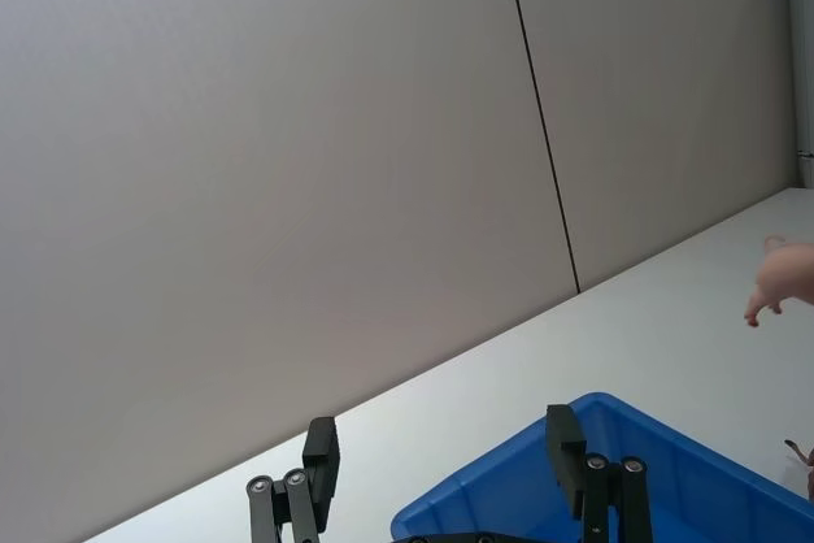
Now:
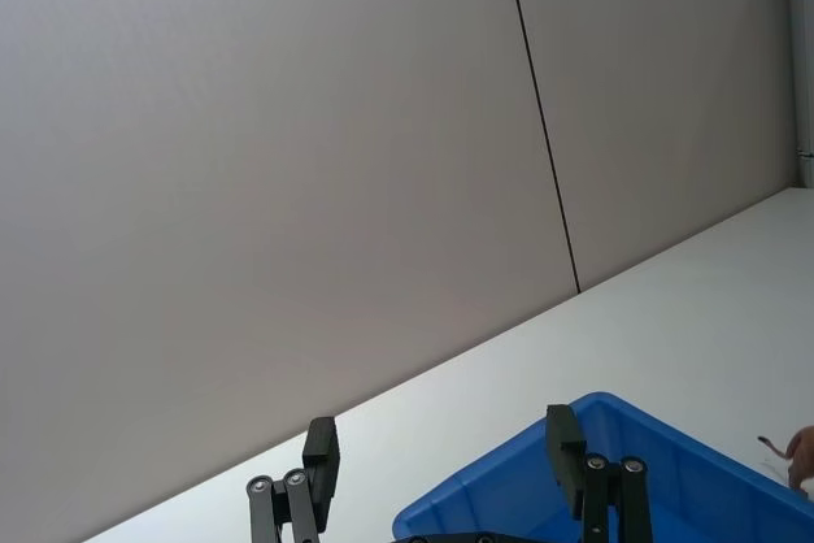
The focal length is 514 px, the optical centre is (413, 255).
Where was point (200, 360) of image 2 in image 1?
[200, 360]
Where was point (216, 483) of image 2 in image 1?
[216, 483]
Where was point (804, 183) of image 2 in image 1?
[804, 184]
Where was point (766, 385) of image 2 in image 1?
[765, 385]
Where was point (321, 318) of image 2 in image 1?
[321, 319]
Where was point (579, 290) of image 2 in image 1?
[579, 290]
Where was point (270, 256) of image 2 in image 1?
[270, 256]
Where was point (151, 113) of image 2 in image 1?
[151, 114]
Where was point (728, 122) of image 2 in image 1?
[729, 123]
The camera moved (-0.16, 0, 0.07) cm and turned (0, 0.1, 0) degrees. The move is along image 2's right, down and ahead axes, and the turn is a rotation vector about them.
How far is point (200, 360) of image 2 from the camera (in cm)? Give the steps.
Match in image 1: (200, 360)
Lens distortion: small
With the camera's turn undone = (200, 360) rotated by (0, -0.1, 0) degrees = (199, 360)
Shift in x = 199 - 200 = -1 px, too small to triangulate
Depth by eye: about 50.5 cm
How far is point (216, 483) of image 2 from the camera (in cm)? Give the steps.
Match in image 1: (216, 483)
Lens distortion: small
With the camera's turn undone = (216, 483) rotated by (0, -0.1, 0) degrees = (215, 483)
Shift in x = 215 - 216 = -1 px, too small to triangulate
Depth by eye: about 50.7 cm
